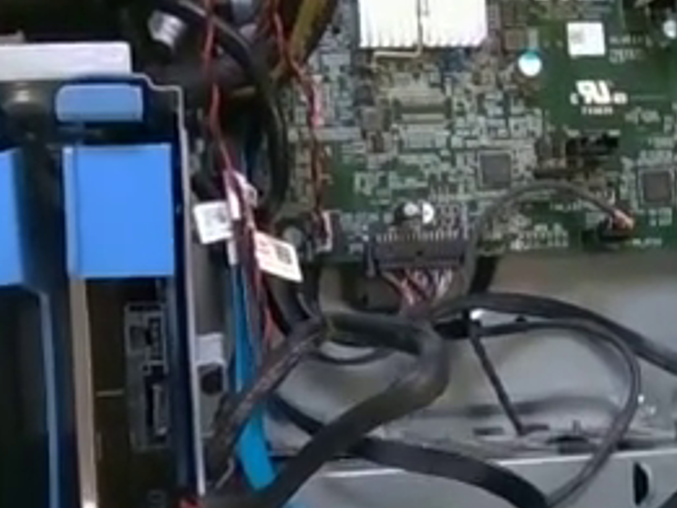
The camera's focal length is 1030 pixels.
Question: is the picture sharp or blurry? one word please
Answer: blurry

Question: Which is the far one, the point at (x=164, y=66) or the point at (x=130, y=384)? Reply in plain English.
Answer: Between the point at (x=130, y=384) and the point at (x=164, y=66), the one that lies farther from the camera is the point at (x=164, y=66).

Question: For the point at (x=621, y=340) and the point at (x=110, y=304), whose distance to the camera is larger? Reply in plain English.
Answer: Comparing the point at (x=621, y=340) with the point at (x=110, y=304), the object at greater depth is the point at (x=621, y=340).

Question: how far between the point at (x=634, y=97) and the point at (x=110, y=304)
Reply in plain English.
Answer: The real-world distance between the point at (x=634, y=97) and the point at (x=110, y=304) is approximately 23cm.

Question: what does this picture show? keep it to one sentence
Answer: it shows the inside of an electronic device, with a green circuit board, lots of cables and some blue plastic parts in a metal case.

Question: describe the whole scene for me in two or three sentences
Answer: this is a close view inside a computer or similar electronic device, with a green circuit board at the top right and a bay with bright blue parts on the left. thick black cables loop across the middle and lower part, along with thin red wires and a flat blue cable. bare grey metal casing shows below the board.

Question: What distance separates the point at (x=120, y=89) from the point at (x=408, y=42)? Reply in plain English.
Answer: A string stretched from the point at (x=120, y=89) to the point at (x=408, y=42) would measure 17cm.

